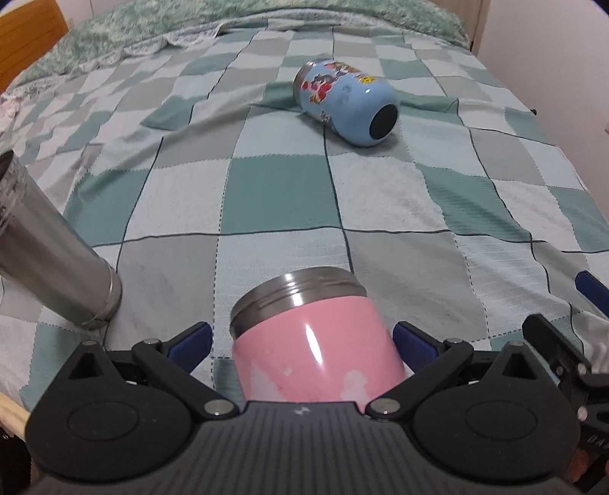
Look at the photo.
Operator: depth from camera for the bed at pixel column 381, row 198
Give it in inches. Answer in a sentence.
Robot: I'd say 9.5 inches.
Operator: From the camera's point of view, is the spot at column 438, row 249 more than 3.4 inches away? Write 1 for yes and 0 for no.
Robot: 1
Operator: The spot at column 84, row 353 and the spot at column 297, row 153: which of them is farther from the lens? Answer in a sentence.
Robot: I think the spot at column 297, row 153.
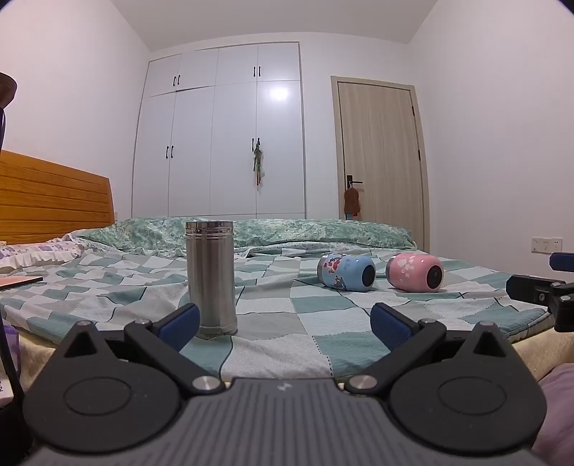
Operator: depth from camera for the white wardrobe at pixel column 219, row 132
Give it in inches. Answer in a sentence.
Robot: I'd say 89.1 inches.
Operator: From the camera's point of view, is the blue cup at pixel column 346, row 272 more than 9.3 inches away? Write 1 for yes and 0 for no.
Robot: 1
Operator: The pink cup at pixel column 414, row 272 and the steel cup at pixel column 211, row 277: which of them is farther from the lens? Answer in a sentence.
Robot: I think the pink cup.
